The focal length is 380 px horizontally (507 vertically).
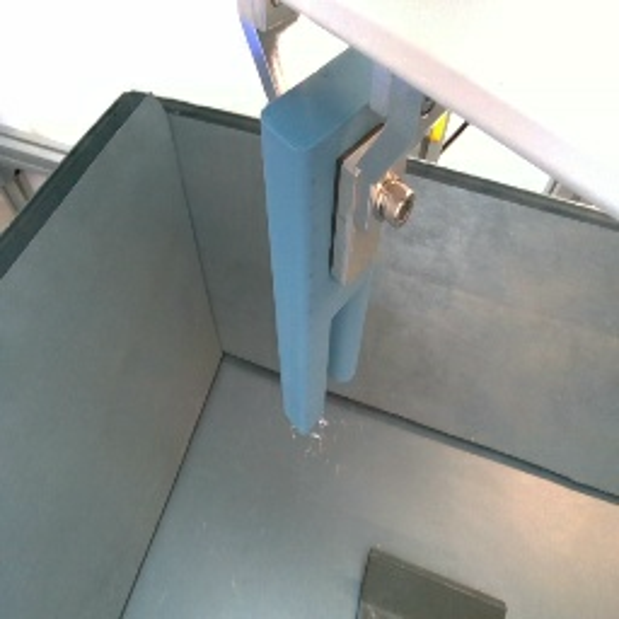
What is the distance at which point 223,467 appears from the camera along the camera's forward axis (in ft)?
1.350

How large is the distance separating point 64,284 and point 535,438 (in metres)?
0.490

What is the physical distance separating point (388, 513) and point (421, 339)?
0.144 m

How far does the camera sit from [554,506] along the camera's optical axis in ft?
1.300

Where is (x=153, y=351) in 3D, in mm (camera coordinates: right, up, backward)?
(-158, -32, -400)

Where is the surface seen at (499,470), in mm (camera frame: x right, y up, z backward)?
(217, -130, -413)

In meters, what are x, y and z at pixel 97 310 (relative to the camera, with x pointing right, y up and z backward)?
(-0.197, 0.001, -0.363)

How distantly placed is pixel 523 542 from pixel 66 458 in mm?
440

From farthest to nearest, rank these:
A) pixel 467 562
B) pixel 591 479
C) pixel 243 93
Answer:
pixel 243 93 → pixel 591 479 → pixel 467 562

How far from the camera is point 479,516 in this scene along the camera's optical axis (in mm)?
392

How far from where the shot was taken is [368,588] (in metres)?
0.347

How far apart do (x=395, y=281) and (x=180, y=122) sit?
0.950 ft

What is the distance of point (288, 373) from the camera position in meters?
0.191

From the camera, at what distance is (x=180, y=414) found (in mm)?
414

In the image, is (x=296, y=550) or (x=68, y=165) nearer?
(x=296, y=550)

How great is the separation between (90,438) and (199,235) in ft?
0.676

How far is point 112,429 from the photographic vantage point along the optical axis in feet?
1.176

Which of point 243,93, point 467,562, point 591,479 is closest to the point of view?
point 467,562

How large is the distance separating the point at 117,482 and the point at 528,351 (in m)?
0.425

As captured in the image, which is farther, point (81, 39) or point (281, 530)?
point (81, 39)

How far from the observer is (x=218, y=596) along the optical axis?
0.356m

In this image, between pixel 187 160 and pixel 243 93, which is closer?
pixel 187 160

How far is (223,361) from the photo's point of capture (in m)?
0.470
